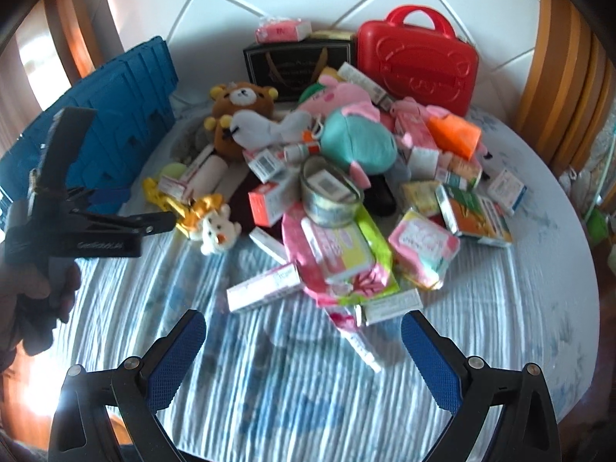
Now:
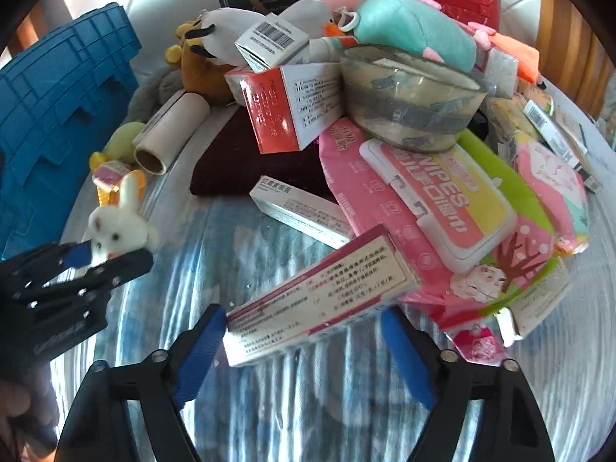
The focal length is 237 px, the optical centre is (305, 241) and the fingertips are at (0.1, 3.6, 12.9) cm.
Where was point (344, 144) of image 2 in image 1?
[294, 219]
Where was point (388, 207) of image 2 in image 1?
[304, 252]
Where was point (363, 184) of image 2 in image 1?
[297, 240]
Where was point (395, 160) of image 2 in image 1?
[314, 230]
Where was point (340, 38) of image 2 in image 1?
[309, 145]
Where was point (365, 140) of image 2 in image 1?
[304, 217]
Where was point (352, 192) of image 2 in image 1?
[291, 243]
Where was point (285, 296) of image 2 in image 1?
[257, 282]
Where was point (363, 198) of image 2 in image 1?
[295, 246]
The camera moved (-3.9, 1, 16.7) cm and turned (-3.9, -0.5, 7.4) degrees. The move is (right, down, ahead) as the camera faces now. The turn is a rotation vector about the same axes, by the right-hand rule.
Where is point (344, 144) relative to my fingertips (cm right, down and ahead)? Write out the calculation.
Same point in image 1: (294, 219)
Lens distortion: too large to triangulate
Depth by eye ≈ 13.0 cm
Right of the camera ≈ 2.3 cm
Down from the camera ≈ -5.7 cm
From the fingertips = (right, down, depth) − fingertips = (2.3, -5.7, 13.0) − (0.1, 3.6, 12.9) = (2.2, -9.3, 0.1) cm
Between the fingers? no
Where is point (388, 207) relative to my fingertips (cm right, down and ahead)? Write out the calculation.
Same point in image 1: (304, 252)
Lens distortion: small
Without the rotation = (304, 252) rotated by (3.9, 0.5, -7.4) degrees = (306, 236)
Shift in x = 306 − 388 = -82 px
Pixels from centre = 306 − 305 = 1 px
Depth = (focal length × move right − pixels from centre × move ahead) / shift = (237 × (-3.9) − 1 × 16.7) / (-82) = (-924.3 − 16.7) / (-82) = -941 / (-82) = 11.5 cm
Right of the camera ≈ 4.2 cm
Down from the camera ≈ -1.7 cm
From the fingertips = (right, down, depth) − fingertips = (4.2, -1.7, 11.5) − (0.1, 3.6, 12.9) = (4.1, -5.3, -1.4) cm
Between the fingers? no
